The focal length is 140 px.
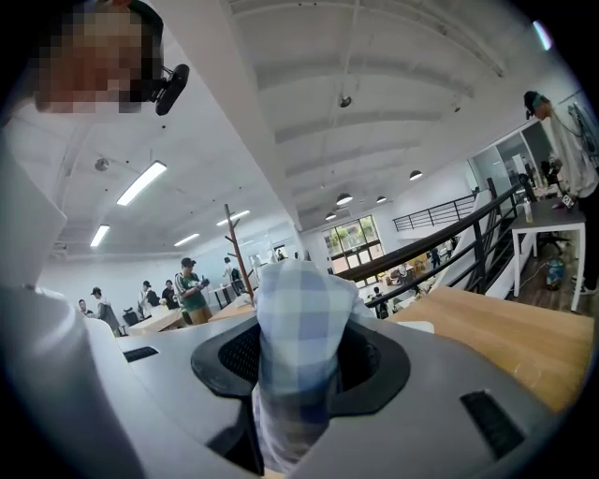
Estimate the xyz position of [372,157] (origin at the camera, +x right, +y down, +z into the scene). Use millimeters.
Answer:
(2712, -3167, 4537)

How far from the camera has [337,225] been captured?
6.979 meters

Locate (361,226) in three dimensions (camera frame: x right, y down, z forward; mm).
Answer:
(3127, -732, 6813)

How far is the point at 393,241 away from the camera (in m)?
6.657

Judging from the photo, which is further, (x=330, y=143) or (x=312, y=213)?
(x=312, y=213)

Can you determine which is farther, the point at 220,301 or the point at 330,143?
the point at 220,301

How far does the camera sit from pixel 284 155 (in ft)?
11.029

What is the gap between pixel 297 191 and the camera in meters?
5.445

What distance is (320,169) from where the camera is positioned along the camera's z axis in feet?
14.754

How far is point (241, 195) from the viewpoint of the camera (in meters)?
4.433

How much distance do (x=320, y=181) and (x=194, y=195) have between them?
4.406 meters

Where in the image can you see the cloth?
(300,323)

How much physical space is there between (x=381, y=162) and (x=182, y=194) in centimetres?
716.4

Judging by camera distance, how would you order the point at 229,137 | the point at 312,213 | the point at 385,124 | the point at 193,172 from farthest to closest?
the point at 312,213 > the point at 385,124 > the point at 193,172 > the point at 229,137

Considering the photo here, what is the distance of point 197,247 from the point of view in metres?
5.006

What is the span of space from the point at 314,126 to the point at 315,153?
3.131 ft

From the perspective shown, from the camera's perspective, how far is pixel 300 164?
12.915ft

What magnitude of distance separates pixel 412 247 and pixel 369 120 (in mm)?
3953
